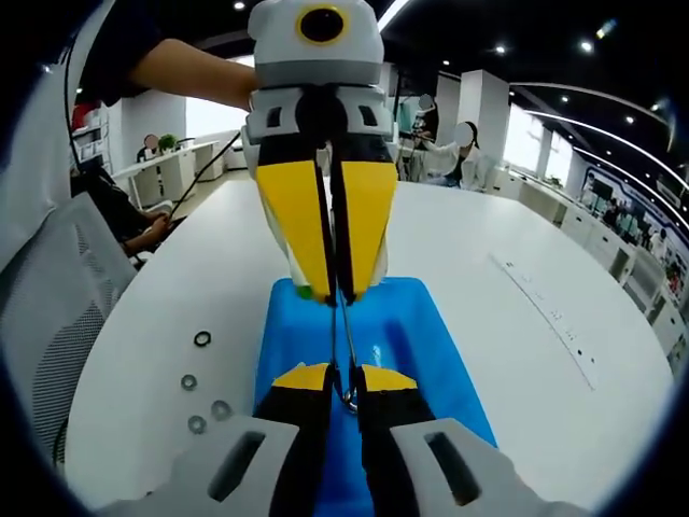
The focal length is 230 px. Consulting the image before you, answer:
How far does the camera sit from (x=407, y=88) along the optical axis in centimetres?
135.3

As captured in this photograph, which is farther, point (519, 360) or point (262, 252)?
point (262, 252)

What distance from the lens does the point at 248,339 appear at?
0.594 feet

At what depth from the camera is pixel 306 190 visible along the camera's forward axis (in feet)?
0.26

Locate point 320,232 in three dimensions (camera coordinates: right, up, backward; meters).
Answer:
(-0.009, 0.011, -0.078)

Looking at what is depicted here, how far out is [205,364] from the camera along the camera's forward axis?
0.497 feet

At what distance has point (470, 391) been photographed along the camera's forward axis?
0.10 m

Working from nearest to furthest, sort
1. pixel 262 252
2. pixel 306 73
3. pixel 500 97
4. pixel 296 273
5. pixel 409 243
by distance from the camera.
pixel 296 273 < pixel 306 73 < pixel 262 252 < pixel 409 243 < pixel 500 97

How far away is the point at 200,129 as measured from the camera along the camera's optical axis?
3.21m

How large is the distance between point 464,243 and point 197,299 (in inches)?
16.36

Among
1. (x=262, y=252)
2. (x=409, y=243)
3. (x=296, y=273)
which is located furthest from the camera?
(x=409, y=243)

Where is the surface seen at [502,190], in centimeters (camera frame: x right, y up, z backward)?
(218.3, 102.8, -253.1)

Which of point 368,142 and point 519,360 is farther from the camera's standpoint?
point 519,360

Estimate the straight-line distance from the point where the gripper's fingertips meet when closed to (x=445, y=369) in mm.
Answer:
63

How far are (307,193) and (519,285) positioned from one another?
0.35m

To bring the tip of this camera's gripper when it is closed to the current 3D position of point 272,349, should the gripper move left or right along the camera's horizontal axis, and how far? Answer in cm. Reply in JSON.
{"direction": "left", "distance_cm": 5.2}

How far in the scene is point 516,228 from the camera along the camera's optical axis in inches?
19.07

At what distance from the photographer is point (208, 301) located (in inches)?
8.36

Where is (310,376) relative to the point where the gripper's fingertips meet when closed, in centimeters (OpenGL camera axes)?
(-2.0, 1.1, 3.2)

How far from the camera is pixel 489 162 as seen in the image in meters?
1.73

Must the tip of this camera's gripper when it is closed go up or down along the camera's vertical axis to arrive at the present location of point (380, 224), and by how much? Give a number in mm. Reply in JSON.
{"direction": "up", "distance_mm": 76}

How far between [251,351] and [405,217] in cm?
37.5

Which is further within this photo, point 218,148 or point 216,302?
point 218,148

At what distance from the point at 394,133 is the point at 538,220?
0.88 metres

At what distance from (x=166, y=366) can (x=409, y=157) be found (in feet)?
7.42

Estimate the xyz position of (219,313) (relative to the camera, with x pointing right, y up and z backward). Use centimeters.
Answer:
(-12.9, -5.1, -20.1)

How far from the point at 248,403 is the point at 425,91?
191.5cm
